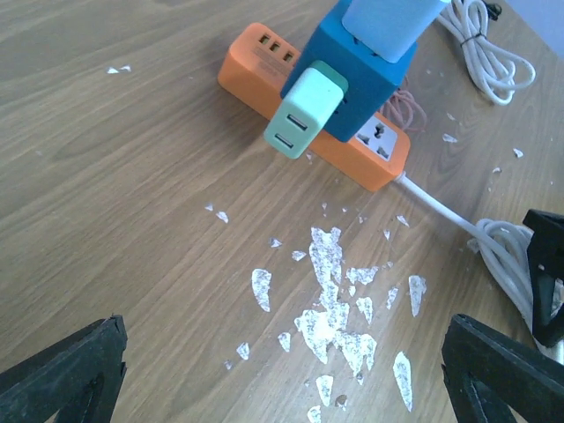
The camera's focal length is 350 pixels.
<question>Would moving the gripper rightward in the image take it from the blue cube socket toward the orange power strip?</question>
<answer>No</answer>
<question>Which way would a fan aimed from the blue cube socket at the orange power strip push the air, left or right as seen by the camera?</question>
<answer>Left</answer>
